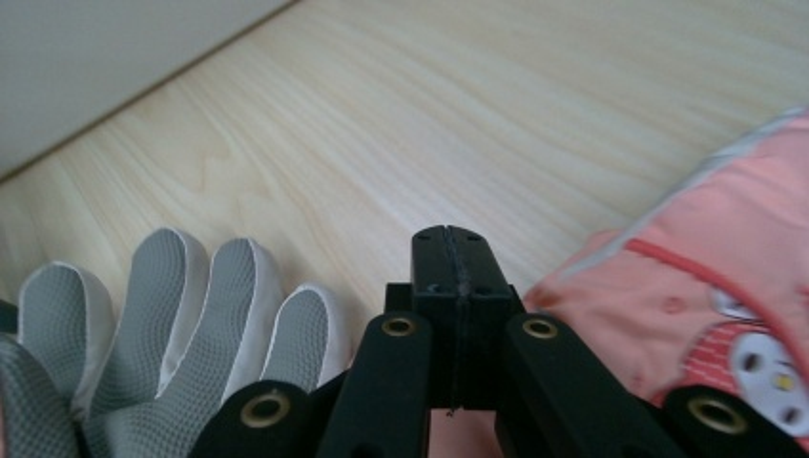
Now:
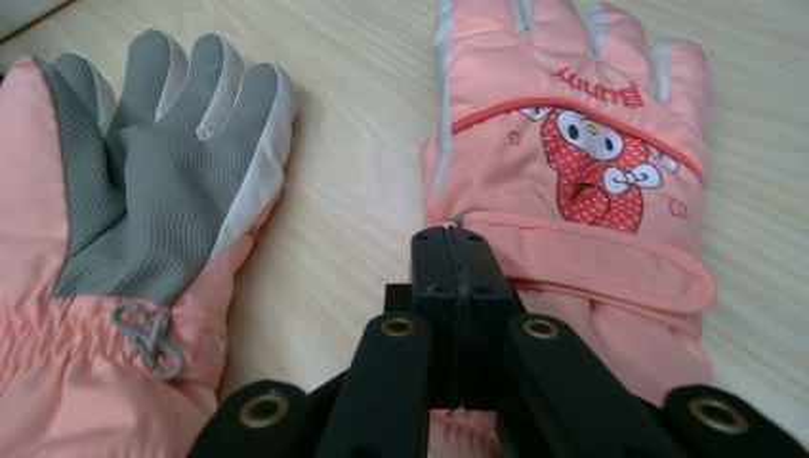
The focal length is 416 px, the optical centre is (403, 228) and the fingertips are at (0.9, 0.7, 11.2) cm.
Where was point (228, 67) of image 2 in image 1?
[259, 291]
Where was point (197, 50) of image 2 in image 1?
[221, 265]
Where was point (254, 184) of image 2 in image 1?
out of view
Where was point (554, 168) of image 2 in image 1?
out of view
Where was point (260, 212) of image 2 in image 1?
out of view
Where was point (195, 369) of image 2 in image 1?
out of view
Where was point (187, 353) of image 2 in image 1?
out of view
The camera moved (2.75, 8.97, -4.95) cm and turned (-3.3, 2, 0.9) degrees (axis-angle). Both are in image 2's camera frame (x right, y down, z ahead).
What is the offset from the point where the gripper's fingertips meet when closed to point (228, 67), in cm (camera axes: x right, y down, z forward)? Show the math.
In image 1: (259, 291)
Lens distortion: small
Without the rotation = (259, 291) rotated by (3.3, -2, -0.9) degrees = (244, 270)
Disparity in y = 270 - 67 = 203 px
Pixels from centre = 270 - 228 = 42 px
Depth = (focal length * move down - pixels from centre * move ahead) / disparity = (416 * 8.97 - 42 * (-4.95)) / 203 = (3731.52 - (-207.9)) / 203 = 3939.42 / 203 = 19.4 cm
Right of the camera ≈ -8.3 cm
Down from the camera ≈ -7.6 cm
From the fingertips = (right, down, depth) - fingertips = (-8.3, -7.6, 19.4) - (0.9, 0.7, 11.2) = (-9.2, -8.3, 8.2) cm
Between the fingers? no
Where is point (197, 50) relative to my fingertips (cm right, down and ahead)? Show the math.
In image 1: (221, 265)
Lens distortion: small
Without the rotation = (221, 265) rotated by (3.3, -2, -0.9) degrees = (205, 244)
Disparity in y = 244 - 50 = 194 px
Pixels from centre = 244 - 228 = 16 px
Depth = (focal length * move down - pixels from centre * move ahead) / disparity = (416 * 8.97 - 16 * (-4.95)) / 194 = (3731.52 - (-79.2)) / 194 = 3810.72 / 194 = 19.6 cm
Right of the camera = (x - centre x) * depth / focal length = (197 - 403) * 19.6 / 416 = -9.7 cm
Down from the camera = (y - centre y) * depth / focal length = (50 - 228) * 19.6 / 416 = -8.4 cm
From the fingertips = (right, down, depth) - fingertips = (-9.7, -8.4, 19.6) - (0.9, 0.7, 11.2) = (-10.6, -9.1, 8.4) cm
Between the fingers? no
